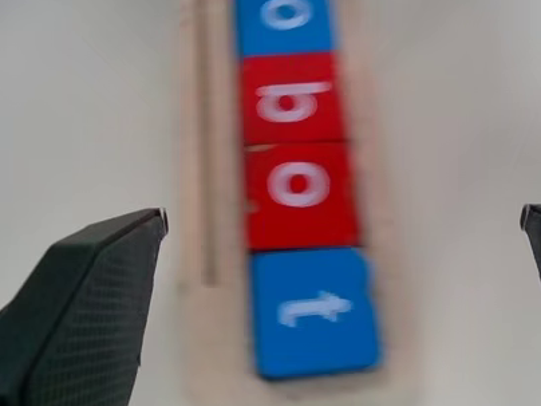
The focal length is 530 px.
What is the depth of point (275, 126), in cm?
15.2
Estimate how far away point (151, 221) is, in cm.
9.7
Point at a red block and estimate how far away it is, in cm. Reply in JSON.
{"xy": [300, 204], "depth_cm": 14.2}
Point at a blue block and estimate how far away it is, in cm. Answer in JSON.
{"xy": [312, 308], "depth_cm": 13.1}
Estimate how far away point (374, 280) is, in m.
0.137
